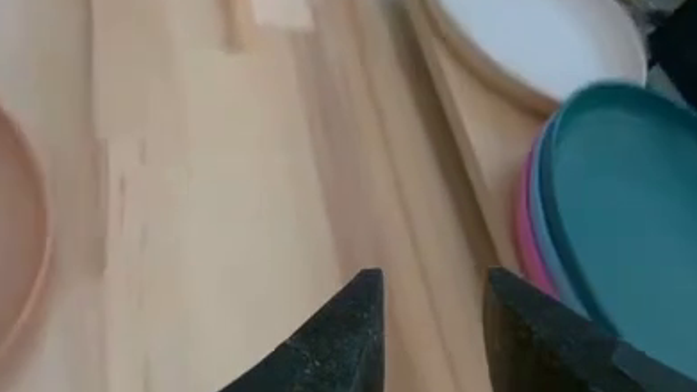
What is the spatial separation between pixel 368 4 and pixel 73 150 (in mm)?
237

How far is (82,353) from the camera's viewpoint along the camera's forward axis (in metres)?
0.238

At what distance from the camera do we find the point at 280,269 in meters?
0.290

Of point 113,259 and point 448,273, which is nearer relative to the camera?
point 113,259

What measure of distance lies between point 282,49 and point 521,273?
201 millimetres

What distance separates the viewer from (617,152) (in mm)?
321

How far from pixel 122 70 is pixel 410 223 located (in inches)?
7.01

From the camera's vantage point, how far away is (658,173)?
0.326 metres

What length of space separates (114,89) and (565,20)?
31.5cm

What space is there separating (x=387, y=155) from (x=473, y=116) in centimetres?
5.8

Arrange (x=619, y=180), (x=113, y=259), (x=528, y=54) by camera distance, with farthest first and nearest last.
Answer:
(x=528, y=54) > (x=619, y=180) > (x=113, y=259)

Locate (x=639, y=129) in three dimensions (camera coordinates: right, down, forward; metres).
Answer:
(0.173, -0.040, 0.332)

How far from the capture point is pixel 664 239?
1.007ft

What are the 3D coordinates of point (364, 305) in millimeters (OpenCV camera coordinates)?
(3, 17, 88)

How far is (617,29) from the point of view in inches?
16.48

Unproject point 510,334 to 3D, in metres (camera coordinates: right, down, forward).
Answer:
(0.025, 0.021, 0.086)

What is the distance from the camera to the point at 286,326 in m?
0.276

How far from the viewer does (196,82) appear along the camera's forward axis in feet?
1.074

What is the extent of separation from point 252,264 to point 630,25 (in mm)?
334

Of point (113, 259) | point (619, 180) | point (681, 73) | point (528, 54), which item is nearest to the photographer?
point (113, 259)

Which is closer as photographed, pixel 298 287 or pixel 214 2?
pixel 298 287

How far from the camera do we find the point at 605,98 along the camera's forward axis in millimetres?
323
